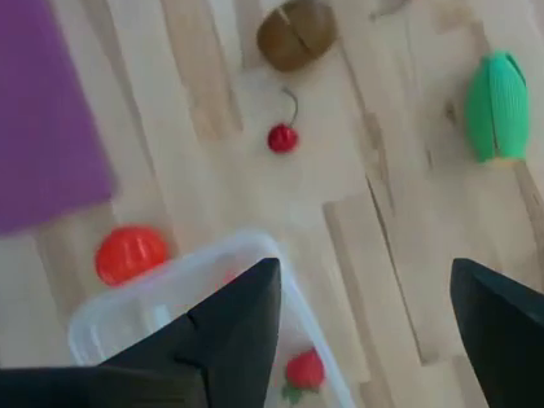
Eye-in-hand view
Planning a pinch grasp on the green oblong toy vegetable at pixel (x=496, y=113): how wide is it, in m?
0.047 m
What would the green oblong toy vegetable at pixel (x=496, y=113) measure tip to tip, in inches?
3.3 in
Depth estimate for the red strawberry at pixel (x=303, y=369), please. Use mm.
359 mm
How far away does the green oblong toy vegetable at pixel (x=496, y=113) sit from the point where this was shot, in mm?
323 mm
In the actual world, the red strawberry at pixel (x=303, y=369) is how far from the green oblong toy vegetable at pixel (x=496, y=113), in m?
0.261 m
